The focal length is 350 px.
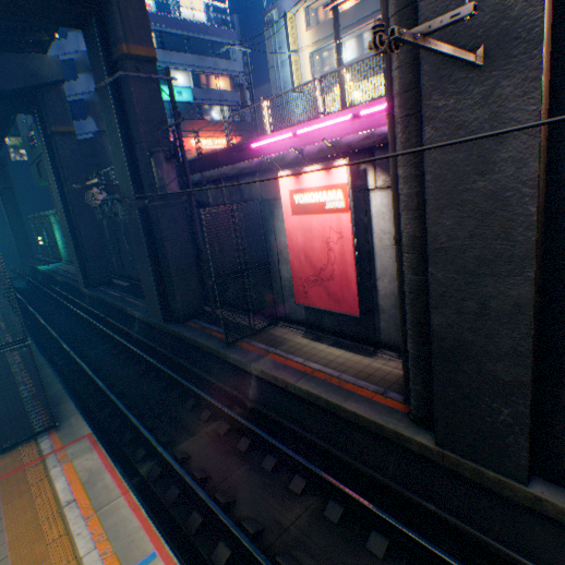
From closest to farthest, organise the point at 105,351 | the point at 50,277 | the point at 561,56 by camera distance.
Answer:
the point at 561,56 < the point at 105,351 < the point at 50,277

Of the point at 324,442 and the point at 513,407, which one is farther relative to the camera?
the point at 324,442

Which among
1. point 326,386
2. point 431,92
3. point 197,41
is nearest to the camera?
point 431,92

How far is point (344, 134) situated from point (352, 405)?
288 inches

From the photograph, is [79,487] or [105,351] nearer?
[79,487]

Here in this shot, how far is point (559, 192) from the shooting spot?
4712 millimetres

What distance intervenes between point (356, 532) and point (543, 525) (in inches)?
121

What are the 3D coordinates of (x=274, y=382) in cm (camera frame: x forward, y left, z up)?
(1041, 24, -293)

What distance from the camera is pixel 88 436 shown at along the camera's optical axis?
28.3 ft

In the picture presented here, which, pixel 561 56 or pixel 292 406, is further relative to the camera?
pixel 292 406

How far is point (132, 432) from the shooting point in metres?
10.3

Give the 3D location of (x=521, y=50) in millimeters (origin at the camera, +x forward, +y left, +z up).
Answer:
(4267, -2971, 2884)

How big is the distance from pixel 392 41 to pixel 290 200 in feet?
23.9

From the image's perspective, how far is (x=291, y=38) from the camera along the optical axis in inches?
990

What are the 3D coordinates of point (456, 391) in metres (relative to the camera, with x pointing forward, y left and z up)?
(6.24, -3.07, -1.90)

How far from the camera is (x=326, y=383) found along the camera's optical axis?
9.47 m

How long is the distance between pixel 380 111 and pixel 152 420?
36.5 feet

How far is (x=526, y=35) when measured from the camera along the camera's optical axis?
4.20 meters

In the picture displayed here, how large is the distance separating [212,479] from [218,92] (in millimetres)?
36795

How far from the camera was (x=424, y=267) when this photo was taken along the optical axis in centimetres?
642

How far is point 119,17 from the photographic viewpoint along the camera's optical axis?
1252 centimetres

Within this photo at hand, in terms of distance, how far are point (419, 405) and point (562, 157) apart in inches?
202

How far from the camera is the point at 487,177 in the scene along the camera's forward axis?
4.94m
